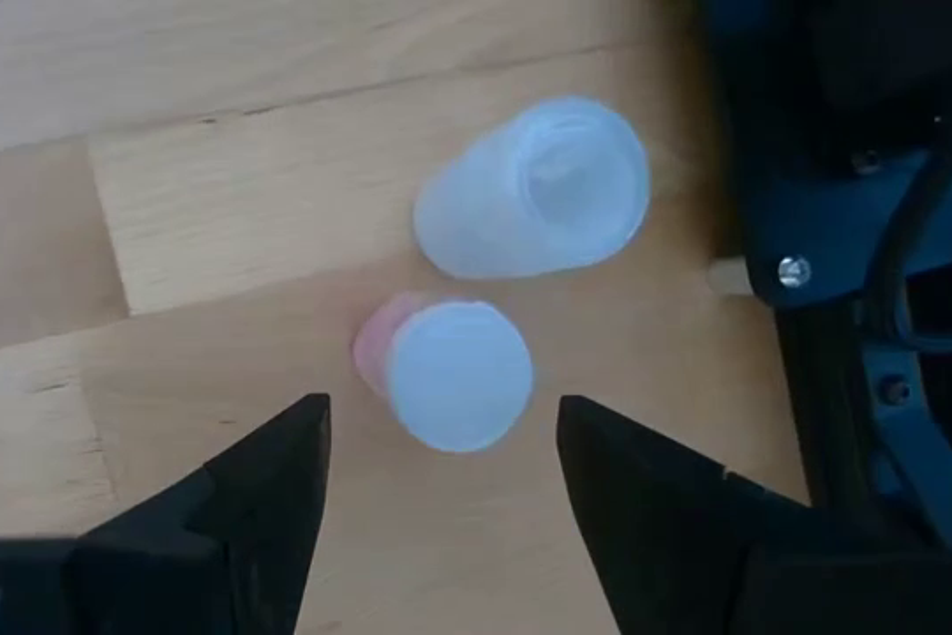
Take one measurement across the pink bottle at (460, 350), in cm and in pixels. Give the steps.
True size: about 2.5 cm
Edge pixels: (396, 415), (498, 313)
Size in pixels = sqrt((498 - 396)^2 + (415 - 313)^2) = 144 px
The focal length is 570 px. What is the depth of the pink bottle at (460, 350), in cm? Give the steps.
Distance = focal length * true size / size in pixels = 570 * 2.5 / 144 = 9.9 cm
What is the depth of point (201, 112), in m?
0.149
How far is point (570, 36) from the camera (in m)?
0.169
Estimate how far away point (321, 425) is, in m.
0.091
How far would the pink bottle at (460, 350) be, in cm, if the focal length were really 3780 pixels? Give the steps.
Distance = focal length * true size / size in pixels = 3780 * 2.5 / 144 = 65.6 cm
